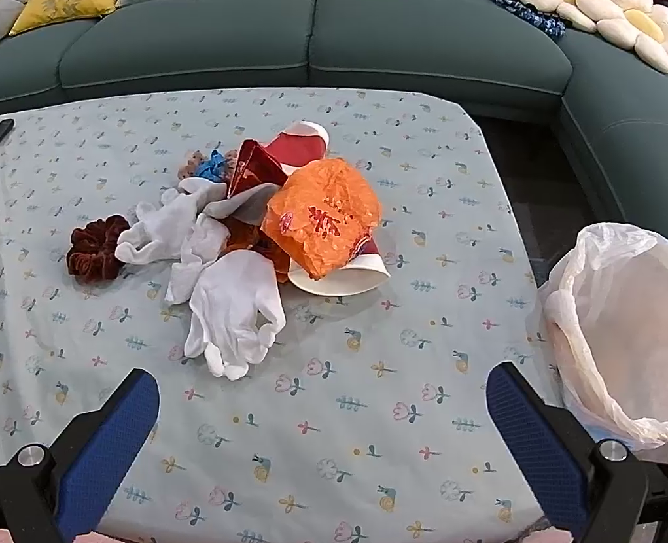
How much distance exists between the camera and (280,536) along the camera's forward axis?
249mm

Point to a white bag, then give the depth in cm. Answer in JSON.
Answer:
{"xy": [635, 333], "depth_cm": 44.7}

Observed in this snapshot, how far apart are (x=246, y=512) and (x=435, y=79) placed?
947 mm

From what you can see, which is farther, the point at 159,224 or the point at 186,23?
the point at 186,23

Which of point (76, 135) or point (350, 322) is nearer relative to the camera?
point (350, 322)

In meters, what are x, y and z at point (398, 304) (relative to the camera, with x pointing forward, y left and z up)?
(0.366, -0.059, -0.030)

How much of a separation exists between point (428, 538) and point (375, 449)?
0.09m

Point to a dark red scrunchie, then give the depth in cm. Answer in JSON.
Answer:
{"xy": [97, 255], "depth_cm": 35.4}

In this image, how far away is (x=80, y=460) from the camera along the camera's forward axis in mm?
68

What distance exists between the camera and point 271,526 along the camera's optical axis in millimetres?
253

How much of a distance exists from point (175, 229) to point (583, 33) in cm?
134.4

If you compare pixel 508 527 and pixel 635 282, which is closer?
pixel 508 527

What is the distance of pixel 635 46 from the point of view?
0.87 metres

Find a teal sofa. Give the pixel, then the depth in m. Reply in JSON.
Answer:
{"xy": [318, 42], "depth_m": 0.841}

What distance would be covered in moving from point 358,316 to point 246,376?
0.11 m

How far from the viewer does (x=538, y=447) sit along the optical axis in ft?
0.27

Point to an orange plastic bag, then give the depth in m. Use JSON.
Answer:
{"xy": [324, 216], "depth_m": 0.327}

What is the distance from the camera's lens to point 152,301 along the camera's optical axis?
1.160ft

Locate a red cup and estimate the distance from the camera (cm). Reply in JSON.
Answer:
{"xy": [298, 146], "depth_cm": 44.0}

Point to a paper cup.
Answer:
[343,277]

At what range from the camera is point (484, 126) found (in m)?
1.24

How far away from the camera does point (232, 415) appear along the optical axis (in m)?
0.30

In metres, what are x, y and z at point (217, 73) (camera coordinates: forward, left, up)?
(0.864, 0.281, 0.479)
